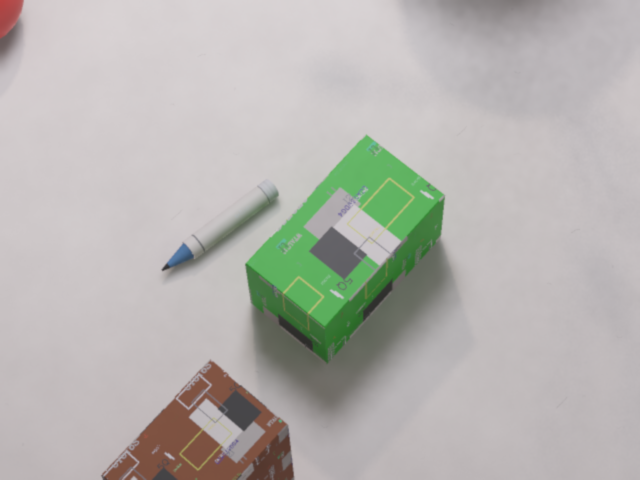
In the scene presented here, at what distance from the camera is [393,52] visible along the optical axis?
57.98 inches

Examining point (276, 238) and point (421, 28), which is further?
point (421, 28)

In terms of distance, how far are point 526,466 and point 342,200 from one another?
0.216m

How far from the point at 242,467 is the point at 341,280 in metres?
0.175

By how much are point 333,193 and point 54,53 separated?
0.261 meters

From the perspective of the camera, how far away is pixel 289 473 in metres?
1.304

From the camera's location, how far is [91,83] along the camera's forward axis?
1468 mm

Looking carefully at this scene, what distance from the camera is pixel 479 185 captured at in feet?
4.701

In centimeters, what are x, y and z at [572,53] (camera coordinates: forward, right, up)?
(147.0, 18.2, 13.5)

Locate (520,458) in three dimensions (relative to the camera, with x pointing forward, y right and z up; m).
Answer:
(1.360, 0.134, -0.146)

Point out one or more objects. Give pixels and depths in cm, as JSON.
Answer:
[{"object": "box", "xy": [345, 248], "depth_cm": 133.4}]

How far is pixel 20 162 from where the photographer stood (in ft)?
4.744

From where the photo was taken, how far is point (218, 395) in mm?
1218

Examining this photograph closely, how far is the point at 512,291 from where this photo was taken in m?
1.403

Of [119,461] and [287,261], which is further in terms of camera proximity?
[287,261]

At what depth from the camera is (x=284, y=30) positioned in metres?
1.481

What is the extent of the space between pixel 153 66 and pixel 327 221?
214 mm

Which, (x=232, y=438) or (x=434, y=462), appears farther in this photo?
(x=434, y=462)
